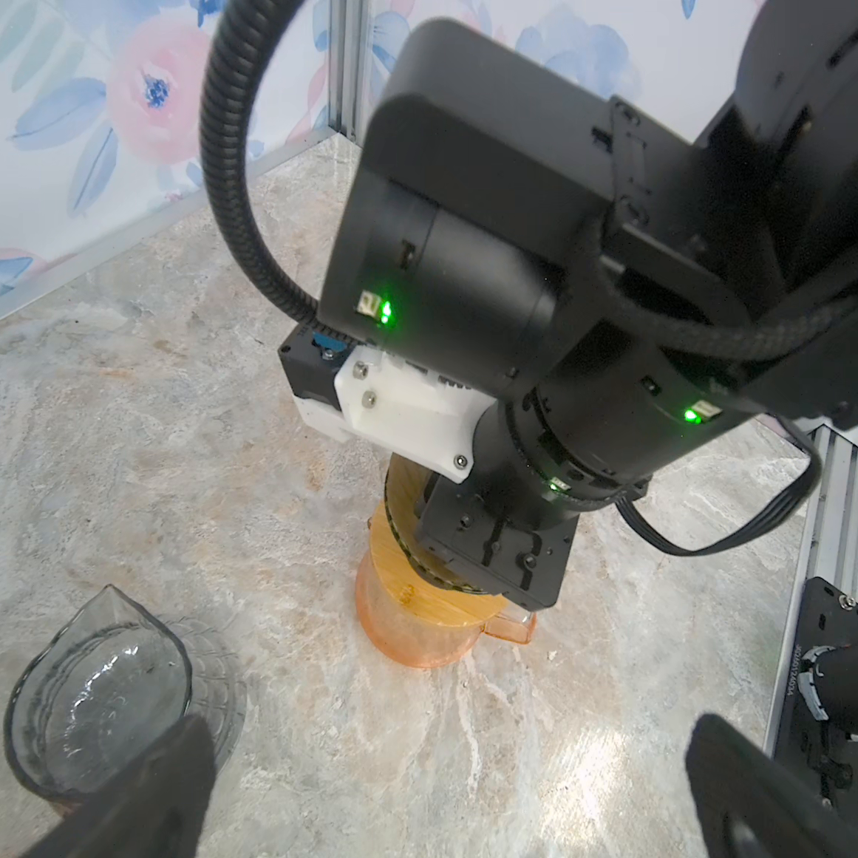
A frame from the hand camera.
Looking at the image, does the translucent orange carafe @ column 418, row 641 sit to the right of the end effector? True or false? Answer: false
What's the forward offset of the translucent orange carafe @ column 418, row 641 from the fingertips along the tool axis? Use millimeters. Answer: 182
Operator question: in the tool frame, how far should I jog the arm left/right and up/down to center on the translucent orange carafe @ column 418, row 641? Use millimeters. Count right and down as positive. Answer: [-22, 164]
